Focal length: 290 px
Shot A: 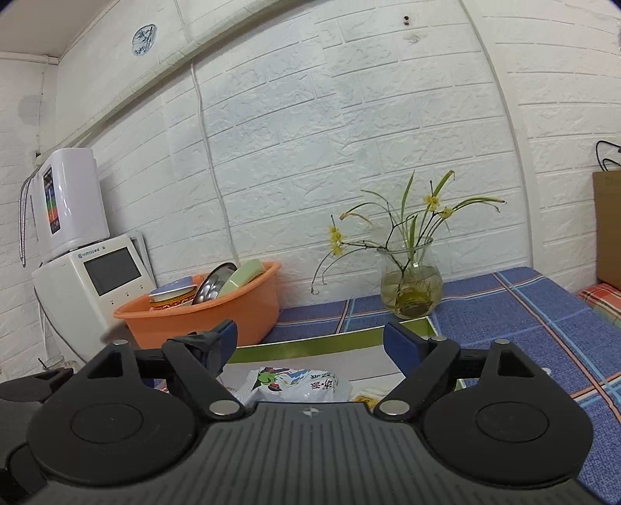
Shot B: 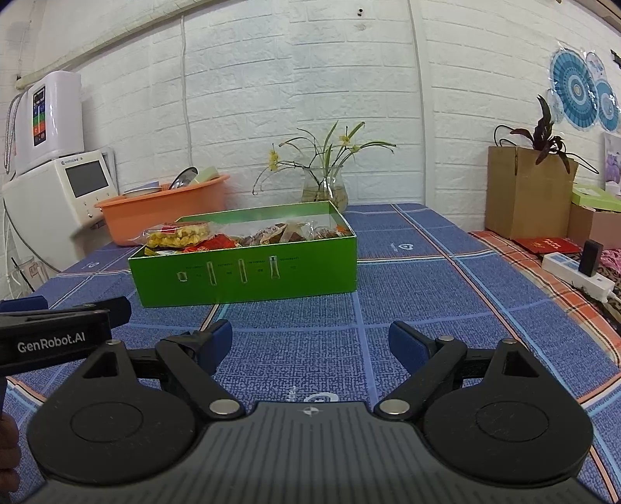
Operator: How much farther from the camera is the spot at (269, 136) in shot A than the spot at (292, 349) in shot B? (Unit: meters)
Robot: 0.338
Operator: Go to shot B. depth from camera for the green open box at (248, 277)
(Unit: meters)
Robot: 0.327
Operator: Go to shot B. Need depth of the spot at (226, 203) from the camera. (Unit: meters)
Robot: 0.818
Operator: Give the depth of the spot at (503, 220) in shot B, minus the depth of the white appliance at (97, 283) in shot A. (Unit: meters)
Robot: 0.116
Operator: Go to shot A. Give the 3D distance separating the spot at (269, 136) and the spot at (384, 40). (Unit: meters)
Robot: 0.335
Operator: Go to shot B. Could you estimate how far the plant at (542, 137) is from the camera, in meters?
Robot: 0.558
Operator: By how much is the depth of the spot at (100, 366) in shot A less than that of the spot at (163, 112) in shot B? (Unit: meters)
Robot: 0.654
